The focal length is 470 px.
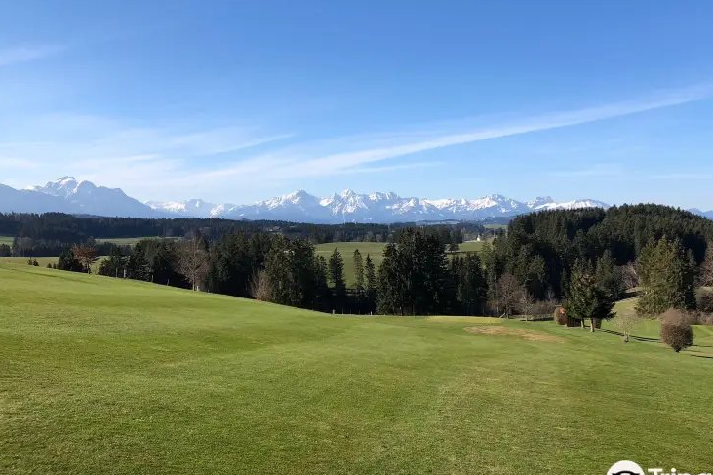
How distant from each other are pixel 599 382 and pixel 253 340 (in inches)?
621

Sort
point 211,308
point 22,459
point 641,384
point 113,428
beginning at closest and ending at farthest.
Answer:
point 22,459 < point 113,428 < point 641,384 < point 211,308

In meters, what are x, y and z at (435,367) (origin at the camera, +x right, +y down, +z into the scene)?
(3.60, 5.88, 21.31)

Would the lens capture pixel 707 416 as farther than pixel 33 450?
Yes

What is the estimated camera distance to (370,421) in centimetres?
1237

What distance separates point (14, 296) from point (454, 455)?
79.4 feet

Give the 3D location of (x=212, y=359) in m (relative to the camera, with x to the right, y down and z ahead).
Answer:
(-5.29, 4.51, 17.92)

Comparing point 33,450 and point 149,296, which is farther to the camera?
point 149,296

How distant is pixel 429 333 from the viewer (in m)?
36.2

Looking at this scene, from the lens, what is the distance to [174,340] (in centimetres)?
2024

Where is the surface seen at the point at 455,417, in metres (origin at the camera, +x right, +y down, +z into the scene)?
(2.83, 5.10, 13.28)

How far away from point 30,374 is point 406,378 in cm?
1169

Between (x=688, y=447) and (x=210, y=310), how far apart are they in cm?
2861

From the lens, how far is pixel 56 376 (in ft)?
43.1

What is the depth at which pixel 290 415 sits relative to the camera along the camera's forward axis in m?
12.2

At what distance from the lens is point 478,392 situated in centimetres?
1658

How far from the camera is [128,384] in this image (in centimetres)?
1317

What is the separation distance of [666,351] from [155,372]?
1511 inches

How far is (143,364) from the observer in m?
15.8

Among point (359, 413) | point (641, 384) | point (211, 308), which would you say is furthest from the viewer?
point (211, 308)

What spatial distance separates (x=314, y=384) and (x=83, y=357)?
23.9 ft

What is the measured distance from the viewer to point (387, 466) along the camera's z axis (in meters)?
9.61

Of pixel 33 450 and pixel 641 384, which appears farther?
pixel 641 384
